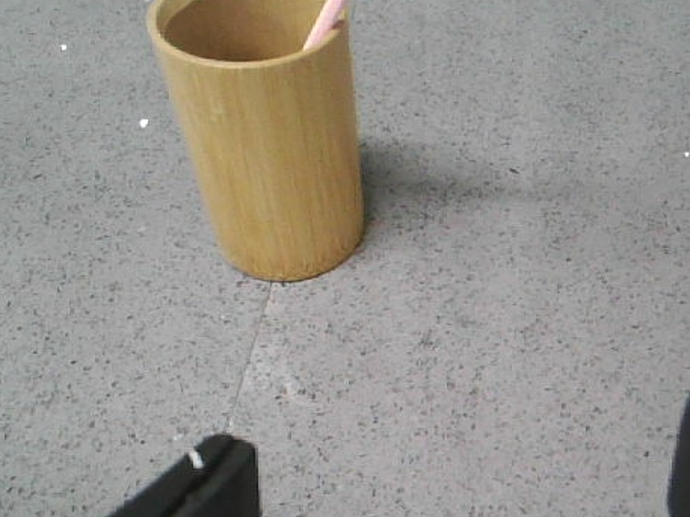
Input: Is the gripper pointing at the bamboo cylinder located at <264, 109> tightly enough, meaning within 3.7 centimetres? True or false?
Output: false
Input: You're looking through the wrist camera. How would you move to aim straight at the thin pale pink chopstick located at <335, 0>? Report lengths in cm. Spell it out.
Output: left by five centimetres, up by seven centimetres
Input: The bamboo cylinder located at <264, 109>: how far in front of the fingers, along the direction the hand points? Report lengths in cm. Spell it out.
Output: twenty-one centimetres
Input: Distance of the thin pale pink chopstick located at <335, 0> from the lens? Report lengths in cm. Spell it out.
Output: thirty centimetres
